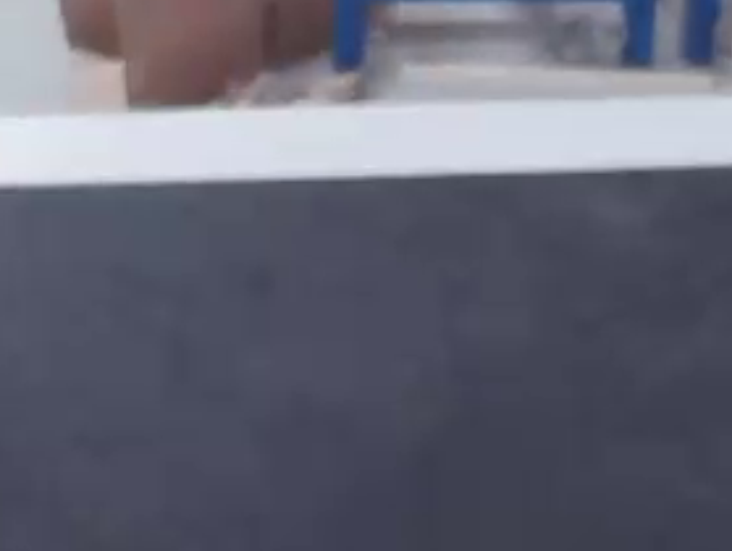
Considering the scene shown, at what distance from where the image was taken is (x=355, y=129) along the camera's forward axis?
108.4 cm

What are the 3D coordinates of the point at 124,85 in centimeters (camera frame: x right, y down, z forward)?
(-48.8, -37.8, 287.2)

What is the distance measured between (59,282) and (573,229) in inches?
13.02

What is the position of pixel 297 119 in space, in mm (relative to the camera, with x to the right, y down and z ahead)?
(-52, -119, 1104)

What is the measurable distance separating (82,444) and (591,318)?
0.30 m

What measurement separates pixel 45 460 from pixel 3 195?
12.62 inches

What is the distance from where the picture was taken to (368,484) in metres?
0.69

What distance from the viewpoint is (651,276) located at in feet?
2.89

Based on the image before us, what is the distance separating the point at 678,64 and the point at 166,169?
2.64 metres

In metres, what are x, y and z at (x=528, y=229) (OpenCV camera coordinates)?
(0.105, -0.029, 0.935)

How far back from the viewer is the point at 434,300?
85.0 cm

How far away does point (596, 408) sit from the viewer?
74.9 centimetres

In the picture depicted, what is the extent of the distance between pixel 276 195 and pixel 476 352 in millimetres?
236

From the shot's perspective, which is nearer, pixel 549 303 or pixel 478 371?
pixel 478 371

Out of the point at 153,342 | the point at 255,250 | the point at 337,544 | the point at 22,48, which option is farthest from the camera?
the point at 22,48

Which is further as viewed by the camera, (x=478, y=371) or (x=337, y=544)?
(x=478, y=371)

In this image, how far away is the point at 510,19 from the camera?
3620 mm

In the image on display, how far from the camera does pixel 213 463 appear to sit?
0.70m

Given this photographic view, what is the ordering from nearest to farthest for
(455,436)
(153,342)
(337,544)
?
(337,544) < (455,436) < (153,342)

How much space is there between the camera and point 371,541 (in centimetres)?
64.9

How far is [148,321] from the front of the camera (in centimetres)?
82.2

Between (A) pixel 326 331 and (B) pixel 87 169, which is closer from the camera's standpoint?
(A) pixel 326 331

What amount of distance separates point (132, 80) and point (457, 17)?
3.425 feet
